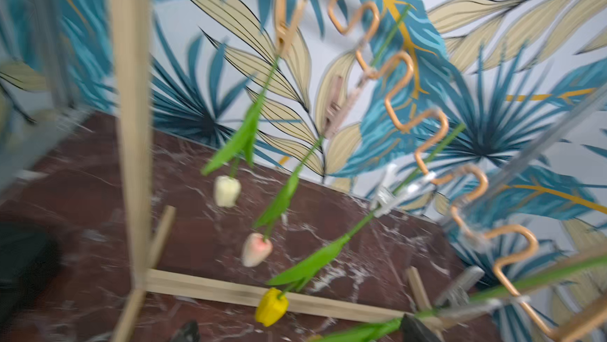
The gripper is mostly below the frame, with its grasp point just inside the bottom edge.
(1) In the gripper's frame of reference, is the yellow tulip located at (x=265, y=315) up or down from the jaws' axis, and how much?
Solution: The gripper's vertical error to the yellow tulip located at (x=265, y=315), expressed in its own frame, is 7.6in down.
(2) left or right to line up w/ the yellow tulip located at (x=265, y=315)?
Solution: Aligning the TCP with the yellow tulip located at (x=265, y=315) requires a shift to the left.
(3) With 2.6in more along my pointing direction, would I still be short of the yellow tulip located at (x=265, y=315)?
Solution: yes
